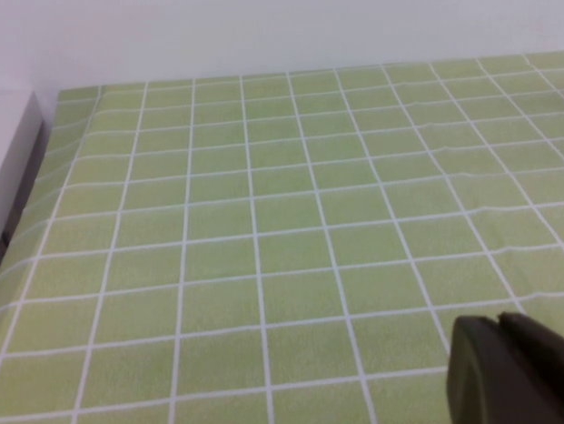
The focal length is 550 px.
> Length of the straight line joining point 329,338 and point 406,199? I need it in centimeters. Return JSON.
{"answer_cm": 15.4}
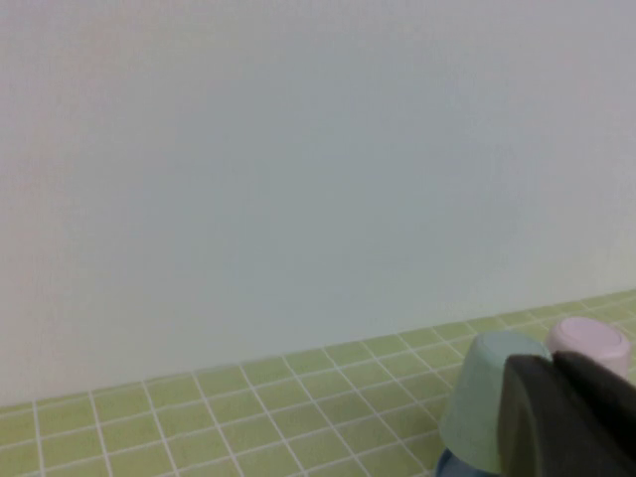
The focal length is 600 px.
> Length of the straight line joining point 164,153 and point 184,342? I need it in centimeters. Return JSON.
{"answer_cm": 20.5}
